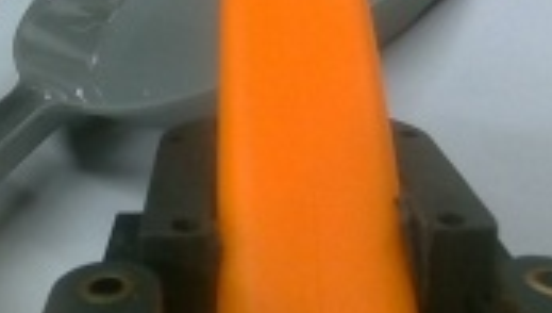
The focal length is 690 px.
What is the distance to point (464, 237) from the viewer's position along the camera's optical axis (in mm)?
77

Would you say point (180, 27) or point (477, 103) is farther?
point (180, 27)

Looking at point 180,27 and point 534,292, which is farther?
point 180,27

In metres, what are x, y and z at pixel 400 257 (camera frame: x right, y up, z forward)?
(0.014, -0.011, 0.079)

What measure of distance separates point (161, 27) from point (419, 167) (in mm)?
246

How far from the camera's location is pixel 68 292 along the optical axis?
7.0 centimetres

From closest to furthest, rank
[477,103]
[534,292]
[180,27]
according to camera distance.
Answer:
[534,292] → [477,103] → [180,27]

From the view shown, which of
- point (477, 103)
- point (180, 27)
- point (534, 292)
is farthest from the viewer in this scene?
point (180, 27)

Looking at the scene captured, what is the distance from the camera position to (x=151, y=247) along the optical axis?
76 mm

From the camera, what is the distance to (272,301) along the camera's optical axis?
0.07 m

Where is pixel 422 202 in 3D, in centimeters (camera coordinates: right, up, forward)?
(1.7, -0.5, 8.2)

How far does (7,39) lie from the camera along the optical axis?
14.67 inches

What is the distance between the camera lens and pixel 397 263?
0.257 feet

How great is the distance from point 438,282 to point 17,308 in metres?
0.19

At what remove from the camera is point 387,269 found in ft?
0.25

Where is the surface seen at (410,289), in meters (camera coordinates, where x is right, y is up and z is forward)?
(0.015, -0.015, 0.078)

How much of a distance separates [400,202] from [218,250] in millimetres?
22

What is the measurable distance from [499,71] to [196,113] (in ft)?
0.34

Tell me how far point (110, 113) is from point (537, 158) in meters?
0.14

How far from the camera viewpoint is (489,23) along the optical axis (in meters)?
0.24

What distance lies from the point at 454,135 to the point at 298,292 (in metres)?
0.15

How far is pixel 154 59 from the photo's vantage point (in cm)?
30.2

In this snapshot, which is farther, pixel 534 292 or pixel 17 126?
pixel 17 126
